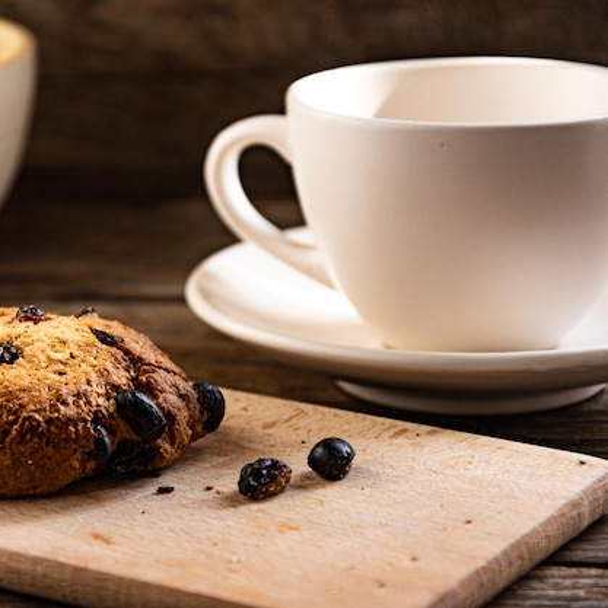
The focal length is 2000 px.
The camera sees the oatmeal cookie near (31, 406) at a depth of 40.2 centimetres.
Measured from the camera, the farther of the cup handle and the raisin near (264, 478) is the cup handle.
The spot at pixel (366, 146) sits 45.2 centimetres from the camera.
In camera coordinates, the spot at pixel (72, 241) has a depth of 66.0 centimetres.
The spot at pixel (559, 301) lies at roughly 46.0 centimetres from the camera.
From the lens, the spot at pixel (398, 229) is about 45.4 centimetres away.
